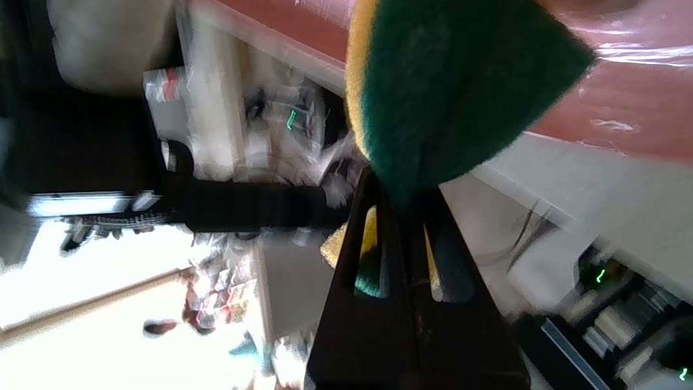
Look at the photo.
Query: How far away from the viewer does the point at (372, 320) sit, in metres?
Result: 0.084 m.
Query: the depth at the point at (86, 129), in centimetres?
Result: 20.5 cm.
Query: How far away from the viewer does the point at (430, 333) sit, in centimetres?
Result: 8.2 cm.
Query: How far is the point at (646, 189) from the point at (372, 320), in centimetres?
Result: 24.0 cm.
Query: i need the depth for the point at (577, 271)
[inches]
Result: 40.3 in.
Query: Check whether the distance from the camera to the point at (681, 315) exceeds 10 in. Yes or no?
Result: Yes.
